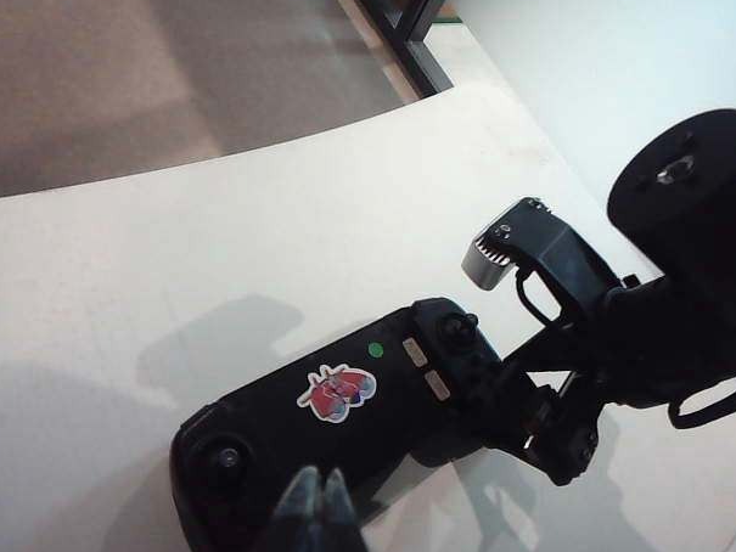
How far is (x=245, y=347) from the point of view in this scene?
1.159 ft

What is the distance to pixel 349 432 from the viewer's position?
32.2 centimetres

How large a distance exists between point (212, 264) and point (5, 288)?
0.116 metres

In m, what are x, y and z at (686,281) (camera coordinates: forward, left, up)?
(0.218, -0.126, -0.002)

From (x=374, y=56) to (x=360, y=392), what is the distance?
5.070 ft

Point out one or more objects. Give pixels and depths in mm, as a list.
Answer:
- red-white logo (336, 393): 332 mm

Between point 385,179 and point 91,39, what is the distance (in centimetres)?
118.0

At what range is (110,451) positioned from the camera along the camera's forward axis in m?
0.296

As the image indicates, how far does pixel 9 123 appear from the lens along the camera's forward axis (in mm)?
1135

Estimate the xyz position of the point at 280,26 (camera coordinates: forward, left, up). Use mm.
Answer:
(1601, 253, 722)

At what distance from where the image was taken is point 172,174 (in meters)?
0.393

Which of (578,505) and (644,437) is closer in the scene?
(578,505)

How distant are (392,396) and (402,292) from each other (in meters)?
0.102

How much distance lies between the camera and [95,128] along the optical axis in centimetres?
121.2

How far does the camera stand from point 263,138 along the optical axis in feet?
4.524

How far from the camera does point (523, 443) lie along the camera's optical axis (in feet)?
1.022

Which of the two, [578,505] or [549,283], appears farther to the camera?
[578,505]

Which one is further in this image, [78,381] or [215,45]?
[215,45]
